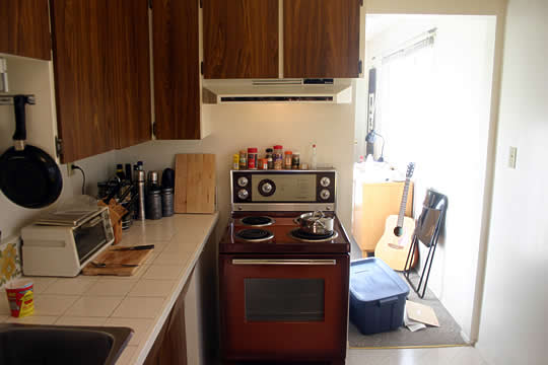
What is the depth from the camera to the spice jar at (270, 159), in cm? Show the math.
Edges: (269, 147), (269, 169)
True size across the line of sight ≈ 13.4 cm
Apparent size = 169 - 147 = 22 px
Focal length ≈ 440 px
Depth = focal length × true size / apparent size = 440 × 13.4 / 22 = 268.0 cm
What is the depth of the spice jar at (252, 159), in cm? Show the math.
Edges: (252, 147), (252, 169)
True size across the line of sight ≈ 13.5 cm
Apparent size = 169 - 147 = 22 px
Depth = focal length × true size / apparent size = 440 × 13.5 / 22 = 270.0 cm
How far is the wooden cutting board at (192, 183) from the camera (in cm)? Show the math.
Edges: (194, 152), (194, 213)
True size across the line of sight ≈ 37.4 cm
Apparent size = 213 - 152 = 61 px
Depth = focal length × true size / apparent size = 440 × 37.4 / 61 = 269.8 cm
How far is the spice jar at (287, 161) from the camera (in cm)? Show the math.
Edges: (288, 150), (287, 169)
True size across the line of sight ≈ 11.8 cm
Apparent size = √((288 - 287)² + (169 - 150)²) = 19 px
Depth = focal length × true size / apparent size = 440 × 11.8 / 19 = 273.3 cm
